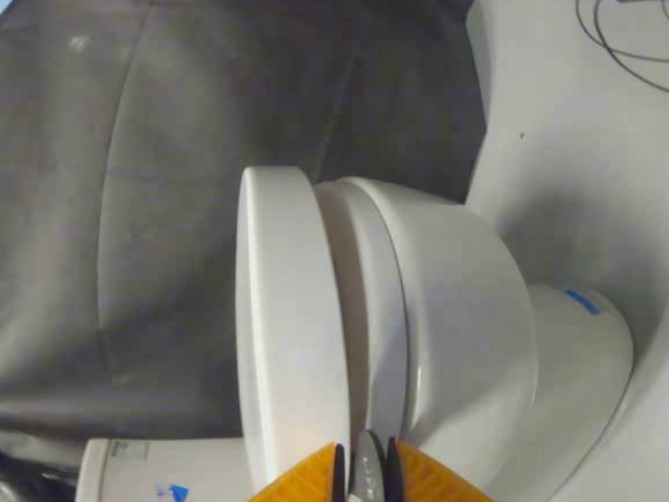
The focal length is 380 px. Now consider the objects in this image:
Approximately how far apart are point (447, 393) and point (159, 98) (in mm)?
661

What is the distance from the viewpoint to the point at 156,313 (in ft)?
2.29

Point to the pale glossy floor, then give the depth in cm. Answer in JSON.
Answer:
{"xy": [651, 220], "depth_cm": 39.1}

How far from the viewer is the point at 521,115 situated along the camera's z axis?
0.68m

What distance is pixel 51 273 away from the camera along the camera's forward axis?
23.96 inches

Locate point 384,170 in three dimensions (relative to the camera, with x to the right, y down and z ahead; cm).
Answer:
(9.3, -18.1, 71.8)

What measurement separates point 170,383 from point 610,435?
867mm

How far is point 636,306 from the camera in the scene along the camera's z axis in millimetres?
392

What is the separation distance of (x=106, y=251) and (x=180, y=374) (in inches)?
13.93

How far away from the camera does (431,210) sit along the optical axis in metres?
0.22

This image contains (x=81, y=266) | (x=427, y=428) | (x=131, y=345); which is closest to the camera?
(x=427, y=428)

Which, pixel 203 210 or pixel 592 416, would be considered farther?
pixel 203 210

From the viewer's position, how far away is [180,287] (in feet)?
2.27

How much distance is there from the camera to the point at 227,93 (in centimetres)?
58.7

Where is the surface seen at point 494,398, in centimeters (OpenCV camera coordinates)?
(8.6, 8.9, 17.4)

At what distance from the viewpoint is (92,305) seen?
25.76 inches

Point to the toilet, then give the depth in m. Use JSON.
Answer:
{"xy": [443, 334], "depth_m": 0.172}

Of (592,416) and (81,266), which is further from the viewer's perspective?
(81,266)

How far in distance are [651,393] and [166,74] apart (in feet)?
3.04
